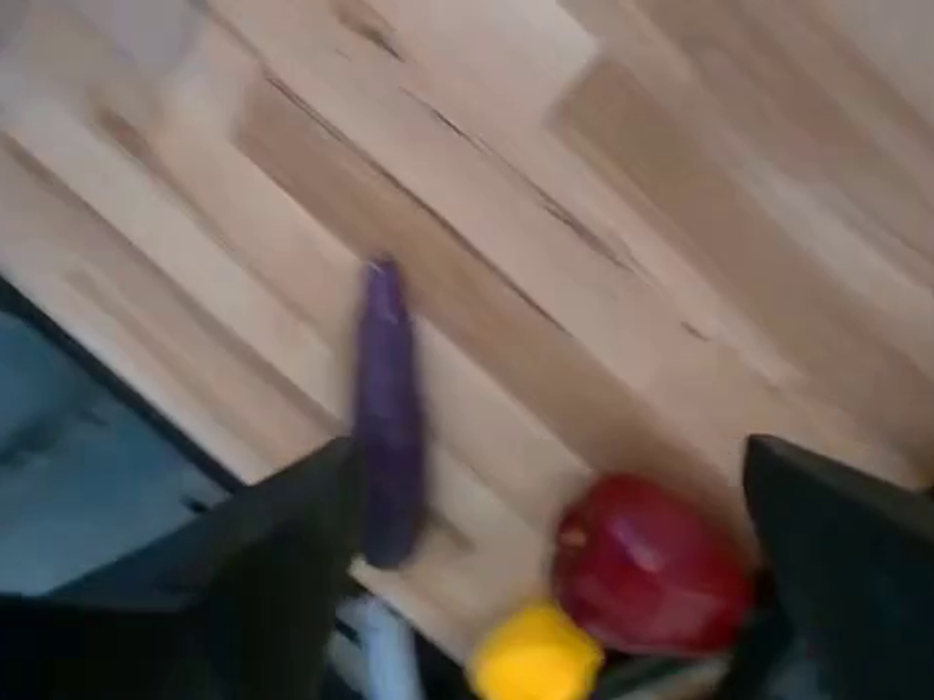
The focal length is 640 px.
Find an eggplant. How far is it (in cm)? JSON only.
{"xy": [389, 420], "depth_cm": 28.8}
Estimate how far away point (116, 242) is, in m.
0.33
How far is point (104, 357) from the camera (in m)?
0.37
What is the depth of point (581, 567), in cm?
27.1
